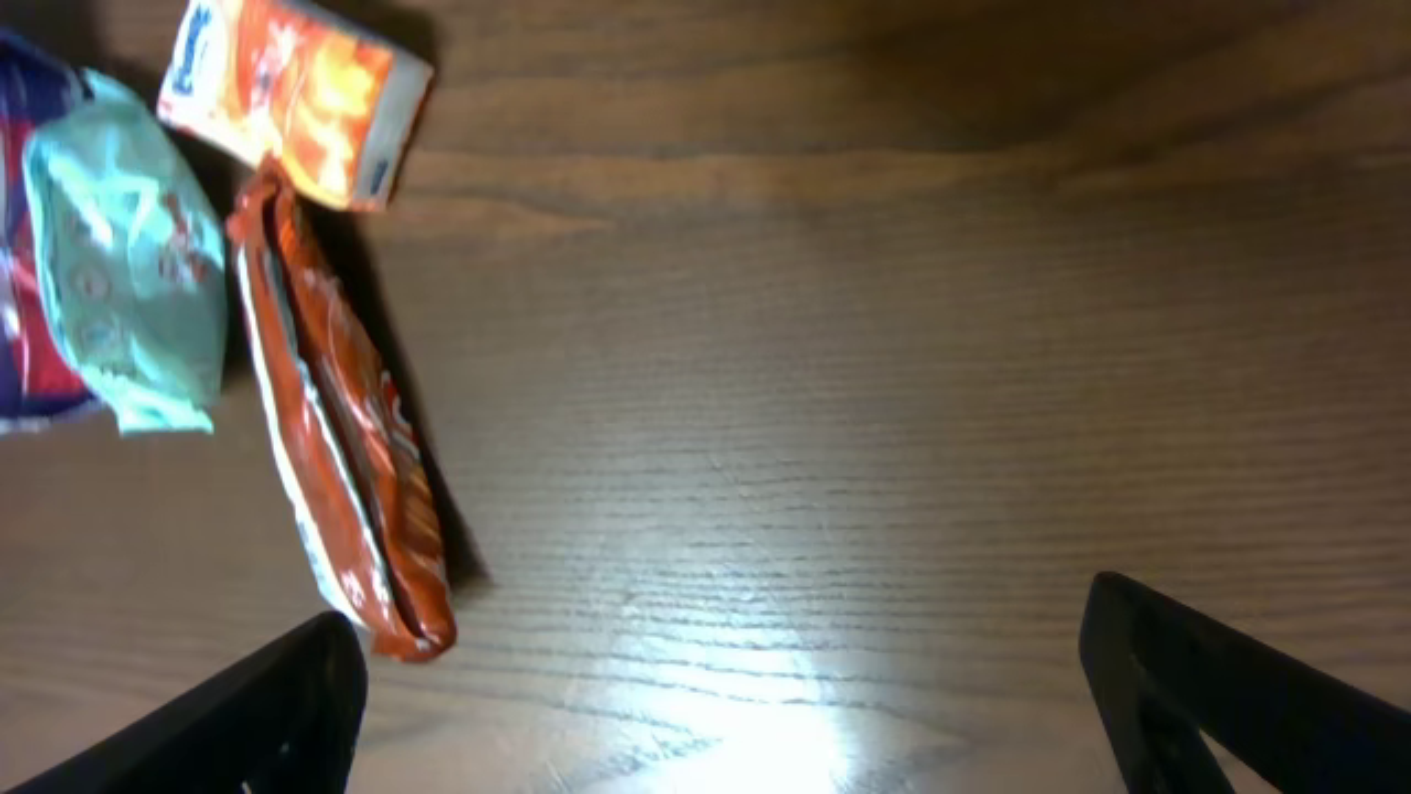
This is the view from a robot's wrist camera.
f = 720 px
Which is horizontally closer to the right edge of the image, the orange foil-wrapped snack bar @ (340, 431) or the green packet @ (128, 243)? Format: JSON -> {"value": "the orange foil-wrapped snack bar"}
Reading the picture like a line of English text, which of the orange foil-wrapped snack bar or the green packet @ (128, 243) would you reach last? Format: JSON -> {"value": "the orange foil-wrapped snack bar"}
